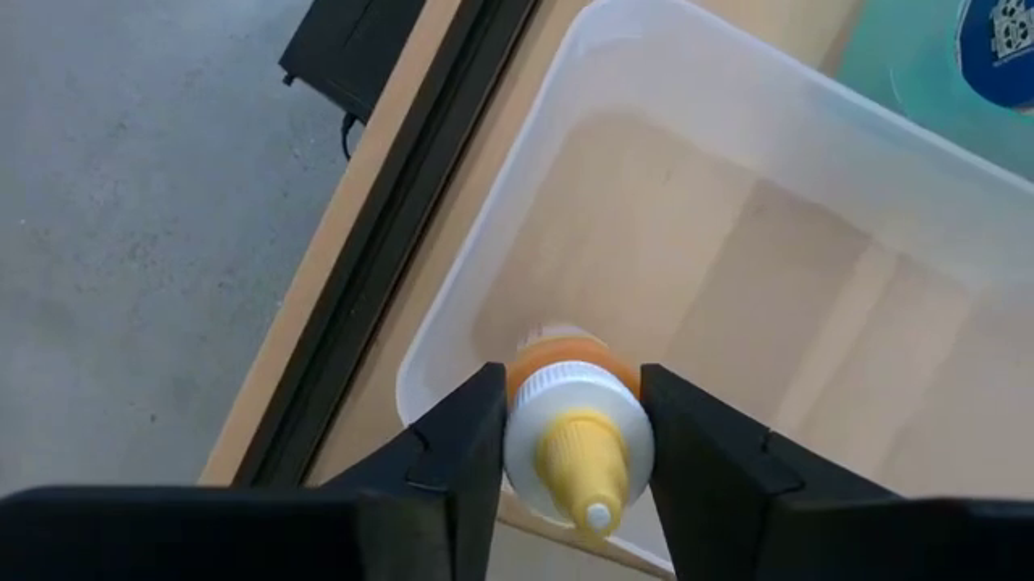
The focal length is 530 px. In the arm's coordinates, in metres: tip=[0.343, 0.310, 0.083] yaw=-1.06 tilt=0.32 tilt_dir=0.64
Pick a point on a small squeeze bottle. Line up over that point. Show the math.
Small squeeze bottle: at (577, 447)
Spot straight below the gripper: (570, 386)
Gap right in the picture ≈ 0.000 m
Gap up in the picture ≈ -0.004 m
Picture right, in the arm's axes = (cos(yaw), sin(yaw)) = (cos(-1.06), sin(-1.06)) = (0.489, -0.872)
Picture up, in the arm's axes = (-sin(yaw), cos(yaw)) = (0.872, 0.489)
Move = gap right · picture right + gap up · picture up = 0.000 · (0.489, -0.872) + (-0.004) · (0.872, 0.489) = (-0.003, -0.002) m
Goal = tip + move = (0.343, 0.310) + (-0.003, -0.002) = (0.340, 0.308) m
Distance to move = √((-0.003)² + (-0.002)²) = 0.004 m
Lined up before the move (within 0.02 m)? 0.004 < 0.02, so yes
